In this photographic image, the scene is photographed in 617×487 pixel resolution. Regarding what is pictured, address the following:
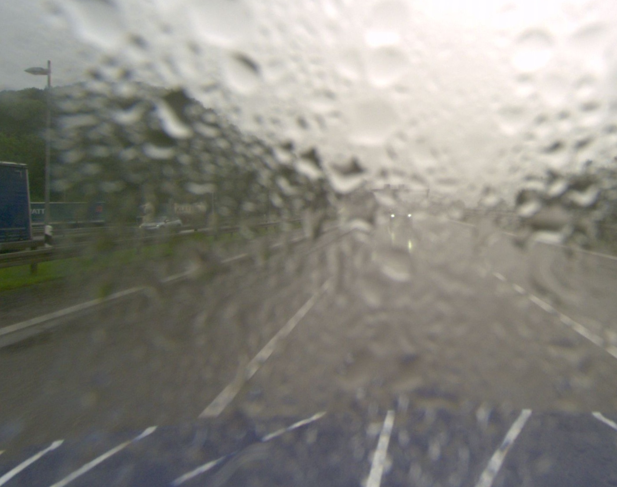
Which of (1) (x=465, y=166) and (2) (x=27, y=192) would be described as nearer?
(1) (x=465, y=166)

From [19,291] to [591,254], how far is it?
47.9 ft

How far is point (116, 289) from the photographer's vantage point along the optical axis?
393 inches

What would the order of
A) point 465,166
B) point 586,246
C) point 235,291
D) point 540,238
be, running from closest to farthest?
1. point 465,166
2. point 235,291
3. point 586,246
4. point 540,238

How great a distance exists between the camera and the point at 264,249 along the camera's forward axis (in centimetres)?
1735

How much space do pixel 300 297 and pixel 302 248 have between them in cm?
988

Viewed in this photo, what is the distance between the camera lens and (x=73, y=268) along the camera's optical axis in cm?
1476

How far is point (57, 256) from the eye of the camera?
11723mm

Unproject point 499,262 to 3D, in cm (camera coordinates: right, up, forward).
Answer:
(529, -54, 1019)

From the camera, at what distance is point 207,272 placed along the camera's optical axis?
11826 millimetres

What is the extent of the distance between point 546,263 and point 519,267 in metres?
1.09

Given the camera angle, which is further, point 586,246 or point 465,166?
point 586,246

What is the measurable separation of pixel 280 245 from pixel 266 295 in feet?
37.1

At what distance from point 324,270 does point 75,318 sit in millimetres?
5361

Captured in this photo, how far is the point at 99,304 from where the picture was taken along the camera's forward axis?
858cm

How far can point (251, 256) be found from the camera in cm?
1509

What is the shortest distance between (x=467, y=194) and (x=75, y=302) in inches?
332

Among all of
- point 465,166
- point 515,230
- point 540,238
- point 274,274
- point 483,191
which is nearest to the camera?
point 483,191

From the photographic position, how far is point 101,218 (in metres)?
64.2

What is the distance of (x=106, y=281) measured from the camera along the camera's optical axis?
11259mm

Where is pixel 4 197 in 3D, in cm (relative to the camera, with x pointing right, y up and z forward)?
(-1131, 192, 1834)

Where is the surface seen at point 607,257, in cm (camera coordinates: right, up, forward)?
(860, -46, 999)

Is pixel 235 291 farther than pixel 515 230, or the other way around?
pixel 515 230
